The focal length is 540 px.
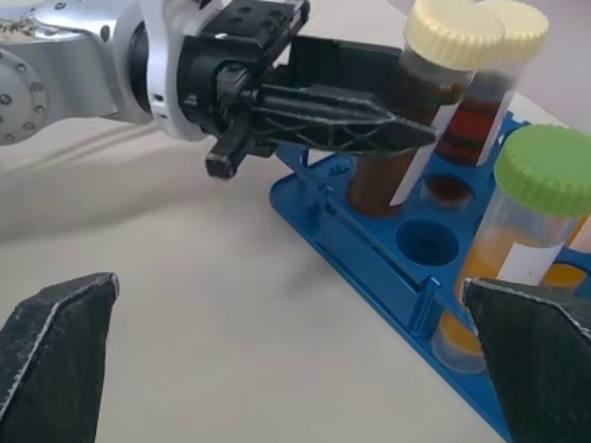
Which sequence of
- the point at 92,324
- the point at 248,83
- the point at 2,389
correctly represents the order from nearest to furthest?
the point at 2,389 → the point at 92,324 → the point at 248,83

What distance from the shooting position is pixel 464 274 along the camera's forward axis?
0.228 meters

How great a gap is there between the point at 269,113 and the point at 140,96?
7.0cm

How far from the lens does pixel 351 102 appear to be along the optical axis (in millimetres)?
219

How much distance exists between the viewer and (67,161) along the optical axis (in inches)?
12.93

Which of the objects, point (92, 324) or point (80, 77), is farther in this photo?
point (80, 77)

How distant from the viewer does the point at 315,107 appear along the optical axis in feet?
0.722

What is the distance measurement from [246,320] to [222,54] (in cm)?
12.5

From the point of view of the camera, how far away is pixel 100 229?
293mm

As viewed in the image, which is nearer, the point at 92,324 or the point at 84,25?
the point at 92,324

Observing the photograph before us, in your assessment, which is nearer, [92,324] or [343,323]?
[92,324]

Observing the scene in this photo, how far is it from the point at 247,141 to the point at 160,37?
0.056 m

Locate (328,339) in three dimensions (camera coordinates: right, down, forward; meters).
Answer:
(0.016, 0.057, 0.259)

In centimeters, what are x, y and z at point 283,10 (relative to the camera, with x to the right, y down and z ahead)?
(-0.6, -9.9, 25.2)

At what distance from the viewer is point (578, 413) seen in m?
0.074

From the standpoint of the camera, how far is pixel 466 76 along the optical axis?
21.8cm

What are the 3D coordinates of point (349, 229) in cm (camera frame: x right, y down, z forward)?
(2.5, 0.4, 26.1)

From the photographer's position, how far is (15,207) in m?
0.300

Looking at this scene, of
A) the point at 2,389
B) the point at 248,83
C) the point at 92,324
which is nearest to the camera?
the point at 2,389

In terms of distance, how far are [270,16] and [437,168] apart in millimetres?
115

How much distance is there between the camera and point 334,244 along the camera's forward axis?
0.280m

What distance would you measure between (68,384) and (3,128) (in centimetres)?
21.5

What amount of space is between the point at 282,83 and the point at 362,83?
39mm
